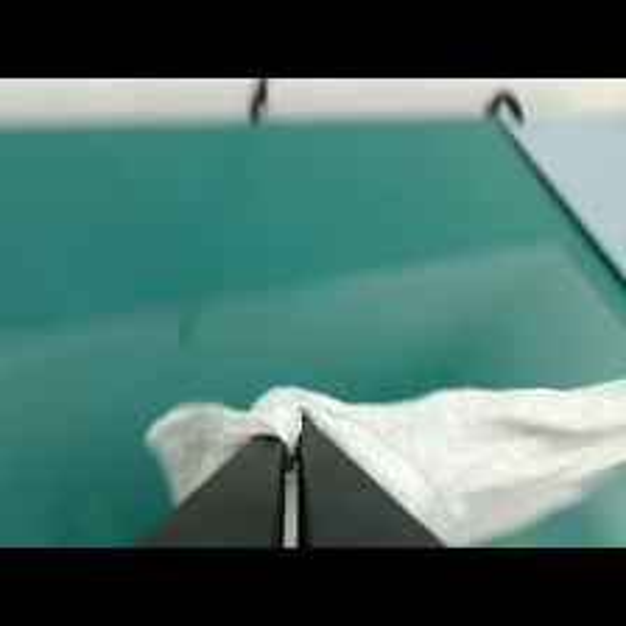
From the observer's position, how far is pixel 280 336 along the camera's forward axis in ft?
2.820

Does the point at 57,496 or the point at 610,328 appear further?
the point at 610,328

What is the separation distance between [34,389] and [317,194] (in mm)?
549

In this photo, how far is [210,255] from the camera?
91.5 centimetres

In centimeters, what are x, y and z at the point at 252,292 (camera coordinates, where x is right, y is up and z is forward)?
(-5.2, 4.3, 89.4)

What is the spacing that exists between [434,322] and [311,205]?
26.6cm

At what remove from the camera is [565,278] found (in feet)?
3.698

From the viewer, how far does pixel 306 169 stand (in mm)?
1102

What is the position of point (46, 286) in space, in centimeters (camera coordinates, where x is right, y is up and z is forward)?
(-29.4, 4.5, 80.4)

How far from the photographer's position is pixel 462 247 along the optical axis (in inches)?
43.08

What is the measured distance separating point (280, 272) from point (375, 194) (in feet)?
0.917

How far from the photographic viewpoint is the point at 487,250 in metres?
1.111

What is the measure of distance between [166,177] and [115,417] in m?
0.414

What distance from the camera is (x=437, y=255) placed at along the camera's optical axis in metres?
1.061

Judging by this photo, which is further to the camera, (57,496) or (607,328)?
(607,328)

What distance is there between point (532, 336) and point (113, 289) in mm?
611

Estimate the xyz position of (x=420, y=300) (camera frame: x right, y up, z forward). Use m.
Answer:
(0.188, 0.035, 0.981)

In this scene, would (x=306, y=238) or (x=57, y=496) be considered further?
(x=306, y=238)

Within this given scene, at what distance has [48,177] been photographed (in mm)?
921

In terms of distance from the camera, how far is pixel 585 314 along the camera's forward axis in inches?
42.61

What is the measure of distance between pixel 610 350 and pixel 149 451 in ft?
2.401
